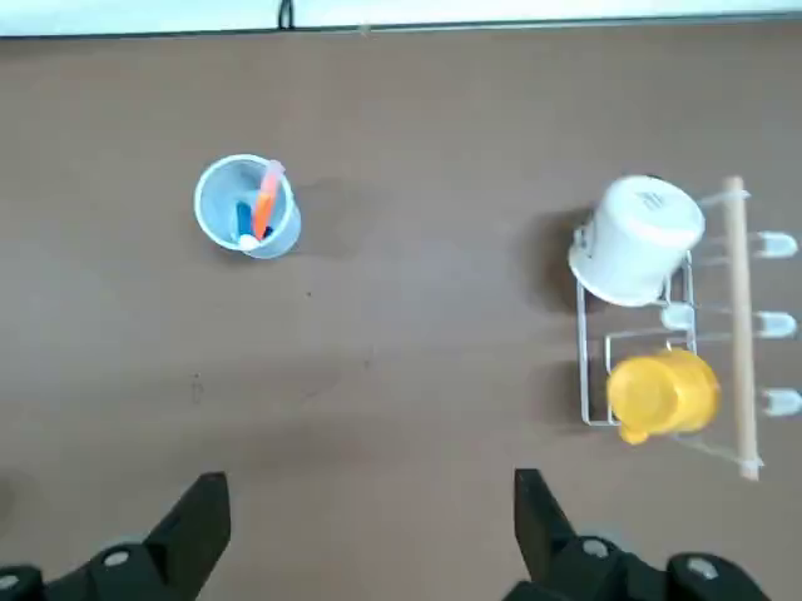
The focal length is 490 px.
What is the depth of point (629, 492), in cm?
55.9
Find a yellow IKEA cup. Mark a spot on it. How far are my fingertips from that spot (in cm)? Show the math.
Where the fingertips would meet: pixel (375, 472), depth ≈ 15.6 cm
Yellow IKEA cup: pixel (664, 393), depth ≈ 40.0 cm
Forward = object depth − fingertip depth = 40.0 − 15.6 = 24.4 cm
Right of the fingertips ≈ 22.6 cm
Down from the fingertips ≈ 2.1 cm
Distance = √(forward² + right² + down²) = √(24.4² + 22.6² + 2.1²) = 33.3 cm
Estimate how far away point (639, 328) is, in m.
0.561
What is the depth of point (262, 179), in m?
0.489
